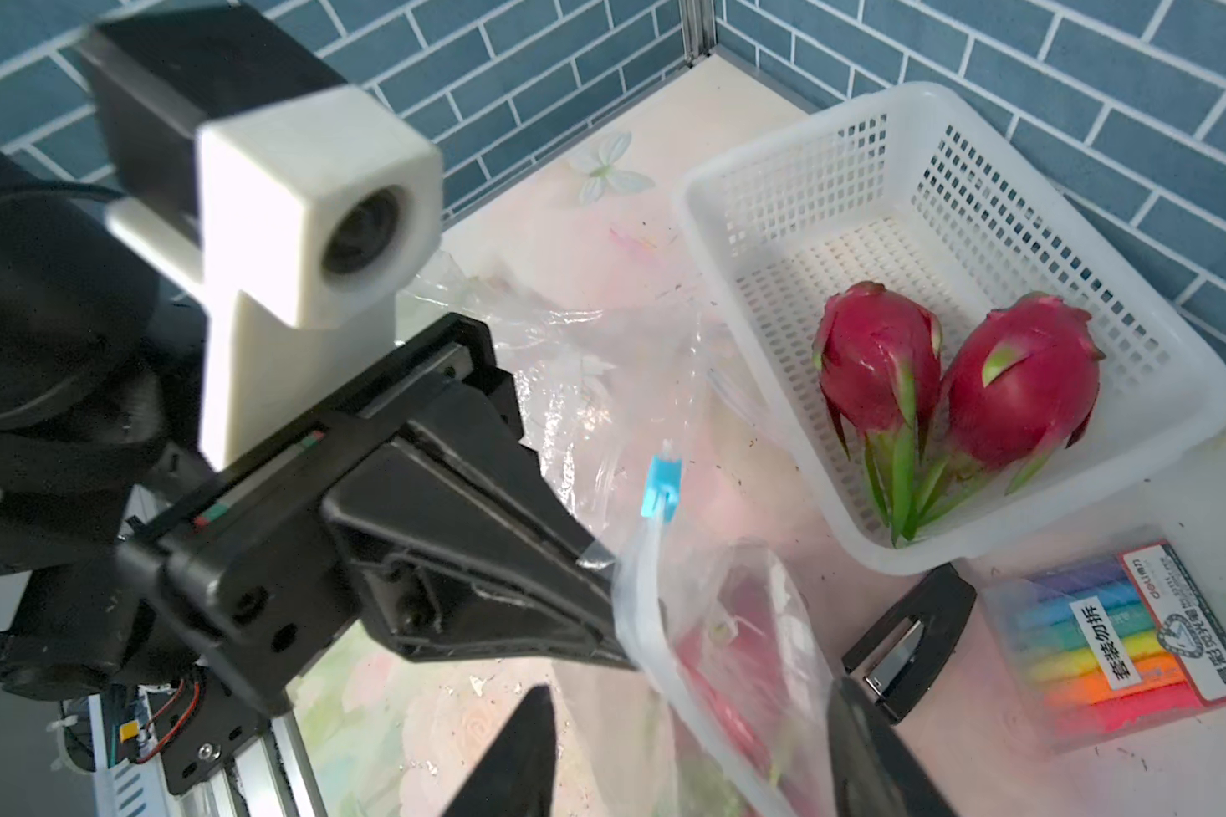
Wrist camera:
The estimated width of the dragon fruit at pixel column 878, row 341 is 7.5cm.
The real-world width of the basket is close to 26.6cm.
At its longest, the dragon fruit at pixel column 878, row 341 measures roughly 15.8cm.
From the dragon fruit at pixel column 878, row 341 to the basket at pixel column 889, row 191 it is 22.9cm.
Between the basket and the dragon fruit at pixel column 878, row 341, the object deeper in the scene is the basket.
